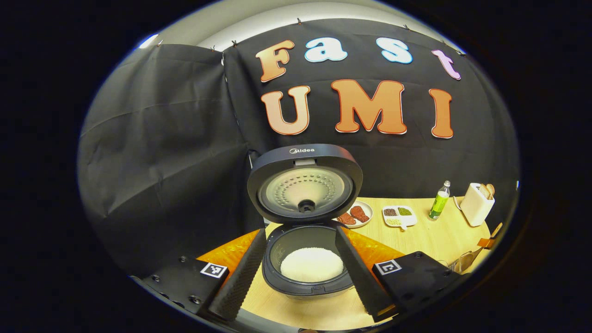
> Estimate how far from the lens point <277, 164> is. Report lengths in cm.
Its depth is about 23.1 centimeters.
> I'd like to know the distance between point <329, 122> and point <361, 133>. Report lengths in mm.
Roughly 173 millimeters.
